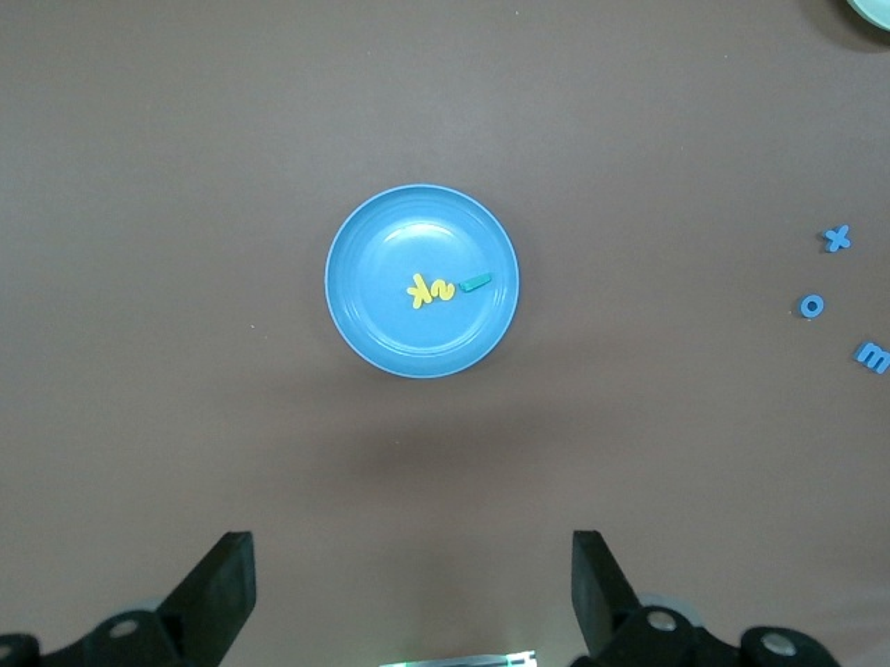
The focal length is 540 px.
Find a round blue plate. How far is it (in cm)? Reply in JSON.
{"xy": [366, 323], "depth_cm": 56.9}
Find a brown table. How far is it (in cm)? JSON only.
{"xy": [167, 167], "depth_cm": 54.4}
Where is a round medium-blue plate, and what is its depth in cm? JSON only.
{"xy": [423, 281], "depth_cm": 56.5}
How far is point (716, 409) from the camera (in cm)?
60.7
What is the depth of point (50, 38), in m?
0.518
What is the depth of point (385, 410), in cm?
59.8
